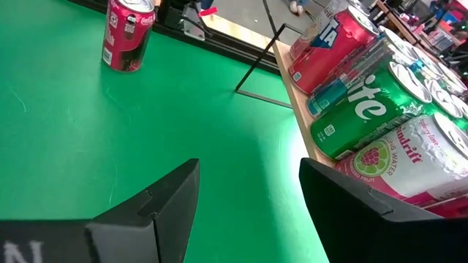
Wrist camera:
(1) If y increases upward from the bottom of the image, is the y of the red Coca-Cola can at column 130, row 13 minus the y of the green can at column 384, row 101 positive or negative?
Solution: positive
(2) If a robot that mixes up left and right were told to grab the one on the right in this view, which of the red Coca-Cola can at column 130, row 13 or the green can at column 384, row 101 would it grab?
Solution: the red Coca-Cola can
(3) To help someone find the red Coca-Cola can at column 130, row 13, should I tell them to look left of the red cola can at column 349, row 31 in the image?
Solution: yes
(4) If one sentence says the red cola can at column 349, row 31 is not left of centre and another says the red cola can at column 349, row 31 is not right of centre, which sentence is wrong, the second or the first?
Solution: the second
